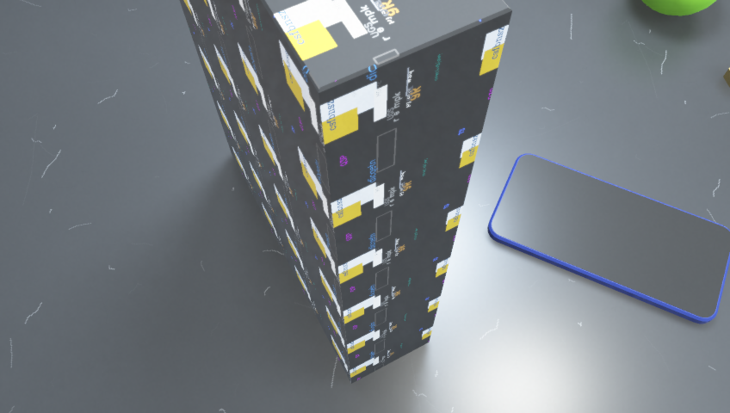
Of the phone at (614, 237) and the spot at (291, 218), is the latter farther from the camera?
=> no
Please estimate how far the phone at (614, 237) lies from the box at (356, 146). Report lengths in mm.
=> 323 mm
Guess how far the box at (356, 146) is from the lens. Report lengths in mm.
=> 195 mm
Quick one: depth of the spot at (640, 266), in mm?
=> 455 mm
